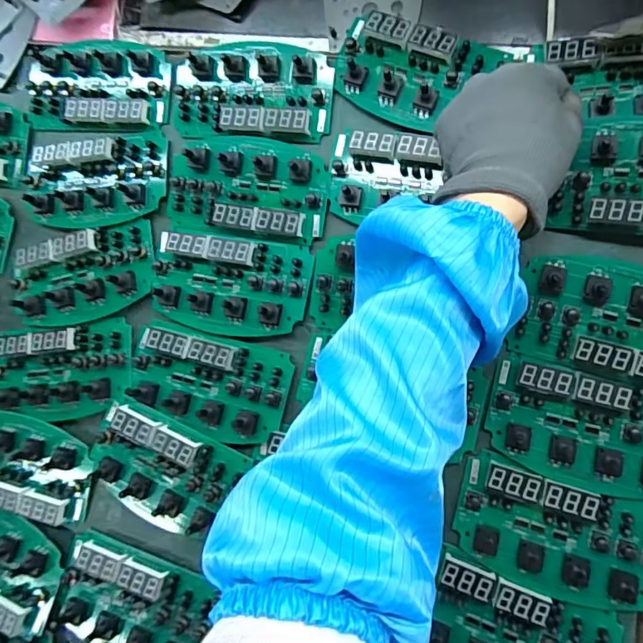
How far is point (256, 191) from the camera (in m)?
0.40
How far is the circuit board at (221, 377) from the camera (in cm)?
39.9
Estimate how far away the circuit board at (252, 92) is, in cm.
41.7
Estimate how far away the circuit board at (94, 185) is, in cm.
44.0
